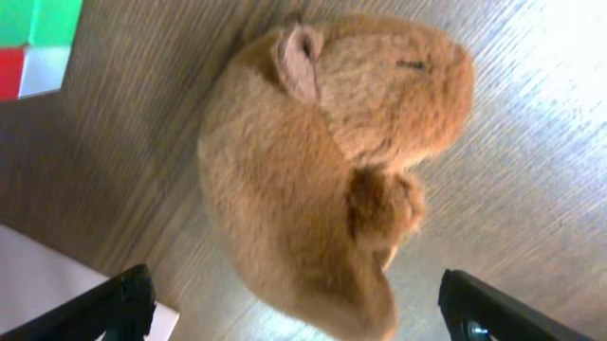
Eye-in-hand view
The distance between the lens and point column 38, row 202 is 19.5 cm.
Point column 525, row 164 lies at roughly 15.3 cm from the camera.
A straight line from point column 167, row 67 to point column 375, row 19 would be 10.9 cm long.
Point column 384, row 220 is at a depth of 9.2 cm.
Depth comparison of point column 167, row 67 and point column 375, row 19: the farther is point column 167, row 67.
